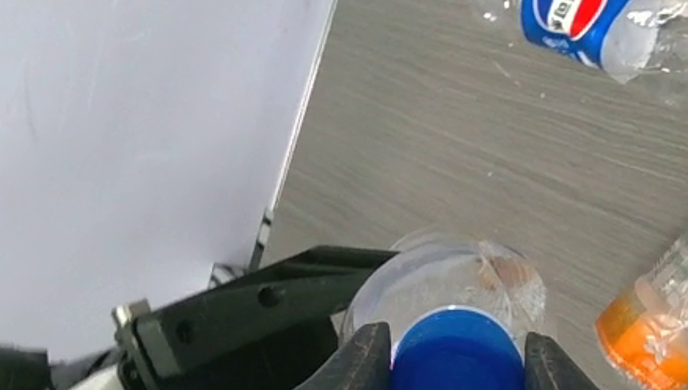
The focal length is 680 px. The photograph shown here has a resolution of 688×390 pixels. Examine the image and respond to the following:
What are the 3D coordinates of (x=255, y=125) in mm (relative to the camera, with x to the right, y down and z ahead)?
(-95, -77, 808)

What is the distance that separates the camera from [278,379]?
0.891 ft

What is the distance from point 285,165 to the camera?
76.7 cm

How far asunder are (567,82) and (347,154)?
0.250 m

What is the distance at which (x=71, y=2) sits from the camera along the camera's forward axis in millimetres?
672

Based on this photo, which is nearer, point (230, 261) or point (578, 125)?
point (578, 125)

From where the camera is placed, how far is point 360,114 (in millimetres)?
666

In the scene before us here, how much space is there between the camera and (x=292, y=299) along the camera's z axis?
25.4 cm

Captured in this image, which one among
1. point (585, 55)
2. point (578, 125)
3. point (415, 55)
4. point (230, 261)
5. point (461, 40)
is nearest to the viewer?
point (585, 55)

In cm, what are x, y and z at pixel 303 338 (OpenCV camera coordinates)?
(-1.6, 6.0, 28.7)

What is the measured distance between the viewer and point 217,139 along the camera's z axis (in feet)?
2.589

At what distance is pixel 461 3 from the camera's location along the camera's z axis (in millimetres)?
579

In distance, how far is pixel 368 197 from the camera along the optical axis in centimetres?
64.2

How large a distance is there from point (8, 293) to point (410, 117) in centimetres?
43.2

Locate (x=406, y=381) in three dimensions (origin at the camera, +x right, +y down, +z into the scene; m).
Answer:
(0.013, 0.038, 0.137)

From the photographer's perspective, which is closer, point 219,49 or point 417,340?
point 417,340

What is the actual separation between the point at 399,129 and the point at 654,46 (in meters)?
0.277

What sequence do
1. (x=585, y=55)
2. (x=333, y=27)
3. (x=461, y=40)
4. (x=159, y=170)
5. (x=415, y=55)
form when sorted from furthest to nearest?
(x=159, y=170)
(x=333, y=27)
(x=415, y=55)
(x=461, y=40)
(x=585, y=55)

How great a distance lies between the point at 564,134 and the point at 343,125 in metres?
0.261

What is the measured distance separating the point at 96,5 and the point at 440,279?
58.2 cm

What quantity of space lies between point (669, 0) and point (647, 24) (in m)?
0.018

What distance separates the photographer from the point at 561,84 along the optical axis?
487 mm

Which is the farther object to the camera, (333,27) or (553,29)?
(333,27)
